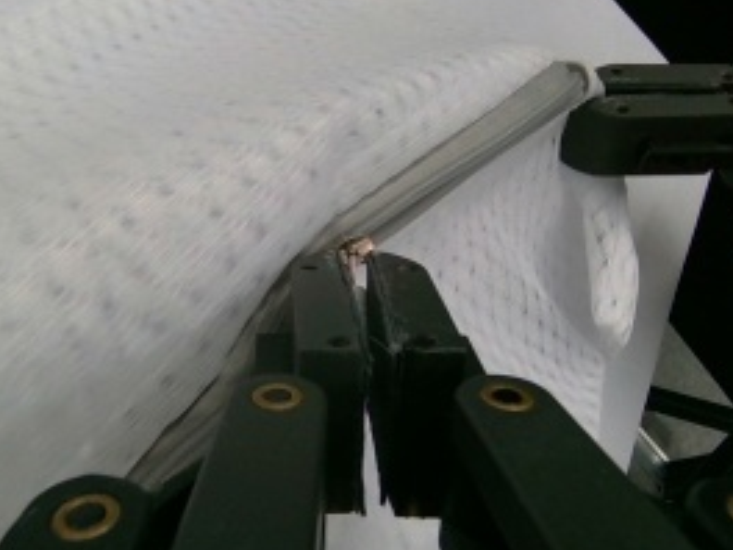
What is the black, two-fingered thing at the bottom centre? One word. Gripper
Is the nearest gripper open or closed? Nearly closed
How far is the spot at <242, 270> from me, looking through this camera? No need to be exact. The camera sees the spot at <242, 270> at a depth of 0.11 metres.
Which one's further back, the zipper tape at <462, 156> or the spot at <706, 140>? Of the pair the zipper tape at <462, 156> and the spot at <706, 140>, the one farther out is the spot at <706, 140>.
Not the pixel distance, the real one: how far is the spot at <167, 356> from the zipper tape at <462, 156>? No need to be exact. From the spot at <167, 356> to the zipper tape at <462, 156> it is 0.08 metres.
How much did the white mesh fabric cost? I can't tell its cost from the photo.
